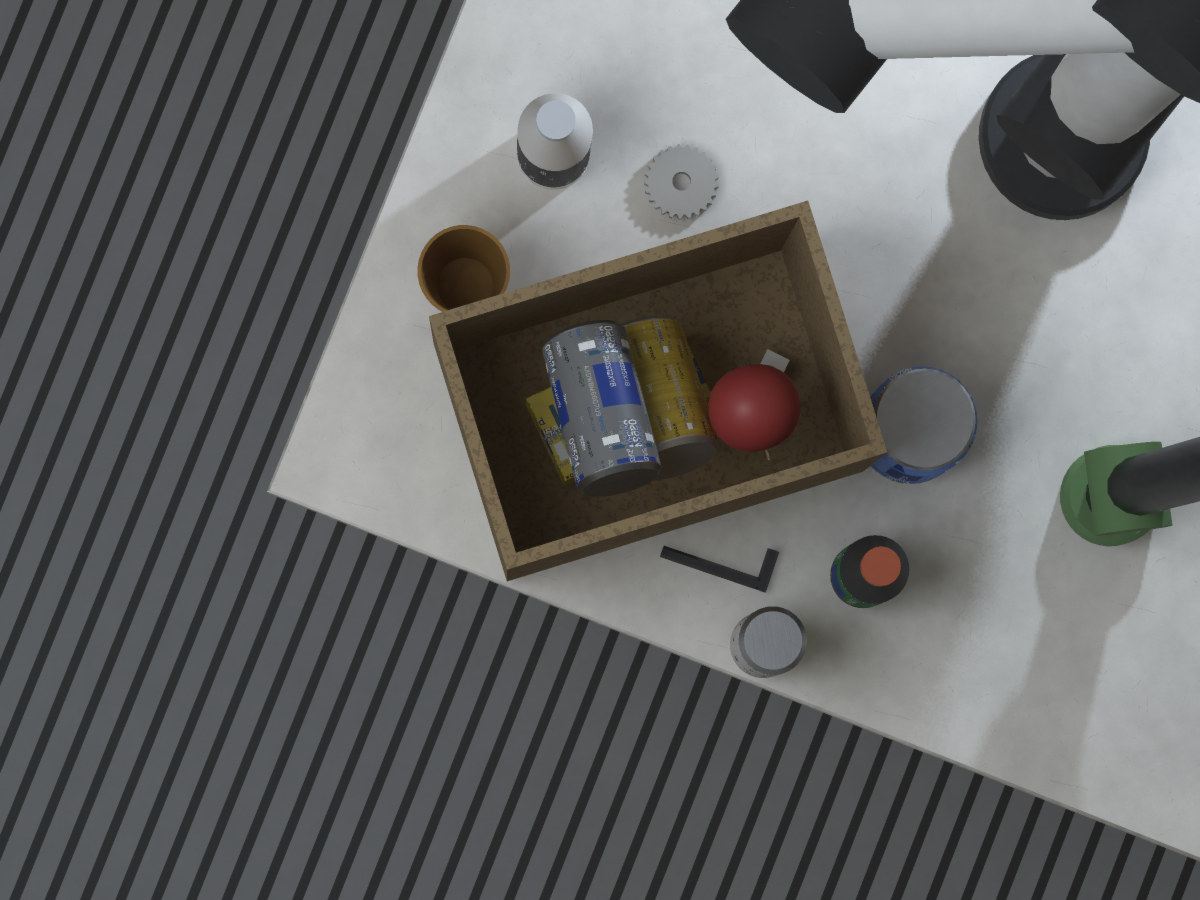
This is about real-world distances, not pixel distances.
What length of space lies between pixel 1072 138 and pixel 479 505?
0.574m

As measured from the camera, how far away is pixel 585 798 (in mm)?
4103

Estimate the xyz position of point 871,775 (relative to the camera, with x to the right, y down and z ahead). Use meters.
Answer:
(0.260, 0.312, 4.110)

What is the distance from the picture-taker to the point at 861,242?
3.463 metres

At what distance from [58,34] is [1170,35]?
5.504 ft

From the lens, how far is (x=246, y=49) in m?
4.147

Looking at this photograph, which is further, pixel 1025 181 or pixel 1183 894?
pixel 1183 894

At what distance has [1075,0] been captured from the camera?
278.9 cm

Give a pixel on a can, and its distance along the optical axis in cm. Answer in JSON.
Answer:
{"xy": [601, 408], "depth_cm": 323.4}

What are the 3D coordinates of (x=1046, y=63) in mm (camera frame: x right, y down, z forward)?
(339, -294, 3256)

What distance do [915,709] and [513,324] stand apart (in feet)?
1.469

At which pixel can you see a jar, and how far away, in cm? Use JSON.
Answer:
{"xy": [923, 424], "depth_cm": 332.8}

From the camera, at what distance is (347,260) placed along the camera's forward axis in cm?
413.5

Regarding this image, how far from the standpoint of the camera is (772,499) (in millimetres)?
3444

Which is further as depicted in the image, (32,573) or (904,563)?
(32,573)

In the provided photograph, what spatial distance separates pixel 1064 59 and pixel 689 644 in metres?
0.574

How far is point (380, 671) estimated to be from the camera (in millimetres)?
4107

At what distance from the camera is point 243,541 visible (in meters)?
4.113
